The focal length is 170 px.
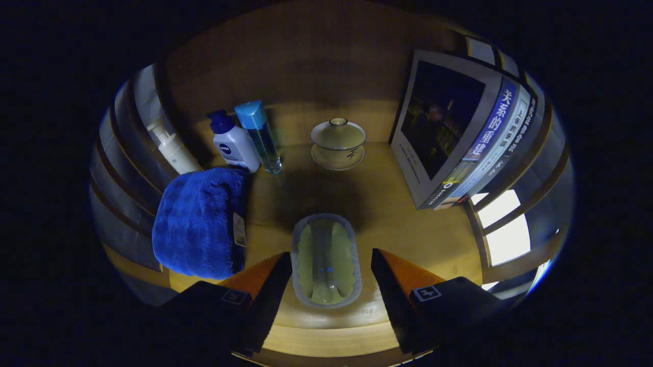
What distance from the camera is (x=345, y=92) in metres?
0.212

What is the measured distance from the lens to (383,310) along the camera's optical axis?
13.9cm

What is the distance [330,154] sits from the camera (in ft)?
0.747

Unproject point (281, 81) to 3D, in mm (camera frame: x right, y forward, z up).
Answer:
(-72, 184, 182)

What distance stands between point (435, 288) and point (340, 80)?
0.280 m

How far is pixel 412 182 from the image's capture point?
9.11 inches

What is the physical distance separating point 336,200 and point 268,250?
121 millimetres

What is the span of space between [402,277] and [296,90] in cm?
28.0

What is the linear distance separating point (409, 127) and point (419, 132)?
3.1 cm

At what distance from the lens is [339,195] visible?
23.8cm

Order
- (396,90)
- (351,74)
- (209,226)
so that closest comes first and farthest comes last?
1. (209,226)
2. (351,74)
3. (396,90)

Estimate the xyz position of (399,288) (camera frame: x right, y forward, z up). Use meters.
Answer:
(0.041, 0.079, -0.068)

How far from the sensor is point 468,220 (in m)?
0.201

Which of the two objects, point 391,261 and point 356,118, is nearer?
point 391,261

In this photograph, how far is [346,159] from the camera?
238 millimetres

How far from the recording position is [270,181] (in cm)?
25.3

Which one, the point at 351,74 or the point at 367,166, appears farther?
the point at 367,166

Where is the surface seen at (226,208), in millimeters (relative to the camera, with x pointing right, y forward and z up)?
(-119, 161, -24)

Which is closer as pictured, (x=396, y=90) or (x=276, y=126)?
(x=396, y=90)

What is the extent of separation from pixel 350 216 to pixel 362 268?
78 mm

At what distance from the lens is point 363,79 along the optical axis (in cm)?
19.1

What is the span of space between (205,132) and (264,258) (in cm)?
28.4

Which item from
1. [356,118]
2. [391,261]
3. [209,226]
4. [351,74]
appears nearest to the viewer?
[391,261]
